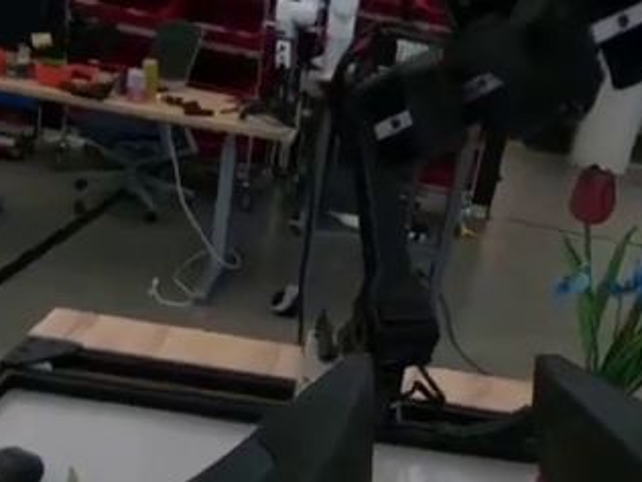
> What's the depth of the point at (88, 214) in this frame in cm? Roughly is fine.
~378 cm
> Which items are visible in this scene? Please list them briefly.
Robotic arm, gripper fingers, flowers, tables, office chair, white cable.
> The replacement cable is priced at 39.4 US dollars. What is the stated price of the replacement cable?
The stated price of the replacement cable is 39.4 US dollars.
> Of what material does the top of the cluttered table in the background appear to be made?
The tabletop appears to be made of wood.
> Has the point at (15, 468) got more than 90 cm of space between it and the camera?
No
> Checking: how far is the point at (80, 210) from my camera right now in cm? Roughly is fine.
~382 cm
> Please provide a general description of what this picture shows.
The picture shows a black robotic arm mounted at the edge of a white work surface, with flowers to the right and a cluttered workshop in the background.
